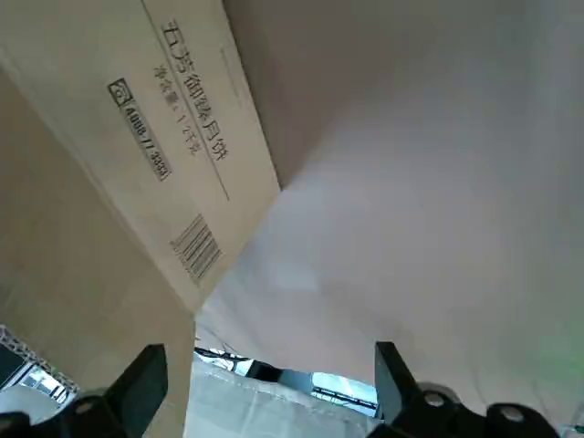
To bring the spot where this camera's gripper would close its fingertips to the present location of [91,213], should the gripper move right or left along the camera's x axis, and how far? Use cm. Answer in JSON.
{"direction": "left", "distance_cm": 12.1}

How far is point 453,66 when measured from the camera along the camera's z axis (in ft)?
0.857

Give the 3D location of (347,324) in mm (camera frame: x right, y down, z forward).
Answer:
(88, 169, 574)

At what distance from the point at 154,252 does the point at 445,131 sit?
0.256 m

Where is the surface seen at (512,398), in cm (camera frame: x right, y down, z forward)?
(31.8, 25.8, 50.9)

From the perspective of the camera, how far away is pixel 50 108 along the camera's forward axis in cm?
19.4

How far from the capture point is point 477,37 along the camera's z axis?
24.3 cm

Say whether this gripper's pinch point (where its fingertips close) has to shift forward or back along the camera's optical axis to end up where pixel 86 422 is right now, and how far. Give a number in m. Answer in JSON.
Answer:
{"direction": "back", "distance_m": 0.066}

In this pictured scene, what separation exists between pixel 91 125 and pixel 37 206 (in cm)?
5.8

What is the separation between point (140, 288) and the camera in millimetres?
265

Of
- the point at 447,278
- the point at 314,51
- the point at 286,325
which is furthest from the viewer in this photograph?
the point at 286,325

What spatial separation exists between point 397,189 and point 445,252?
9.3cm

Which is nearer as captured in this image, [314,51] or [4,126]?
[4,126]

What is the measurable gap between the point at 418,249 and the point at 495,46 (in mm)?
217

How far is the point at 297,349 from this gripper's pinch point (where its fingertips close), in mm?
608

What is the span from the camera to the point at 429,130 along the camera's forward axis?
300 millimetres

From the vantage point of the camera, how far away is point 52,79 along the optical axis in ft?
0.630

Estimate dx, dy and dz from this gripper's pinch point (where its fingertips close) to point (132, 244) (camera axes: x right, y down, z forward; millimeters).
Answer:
(-108, -37, 101)

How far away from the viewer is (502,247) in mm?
345

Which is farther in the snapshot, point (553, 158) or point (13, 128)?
point (553, 158)

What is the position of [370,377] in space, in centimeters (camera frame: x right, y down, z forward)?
(14.6, 29.7, 66.7)

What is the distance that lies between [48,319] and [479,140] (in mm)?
332

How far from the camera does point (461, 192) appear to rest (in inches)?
12.78

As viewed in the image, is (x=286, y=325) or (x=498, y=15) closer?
(x=498, y=15)

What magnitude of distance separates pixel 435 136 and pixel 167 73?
0.222 meters

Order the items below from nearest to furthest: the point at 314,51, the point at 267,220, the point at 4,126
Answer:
the point at 4,126
the point at 314,51
the point at 267,220

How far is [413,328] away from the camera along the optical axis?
50.1 cm
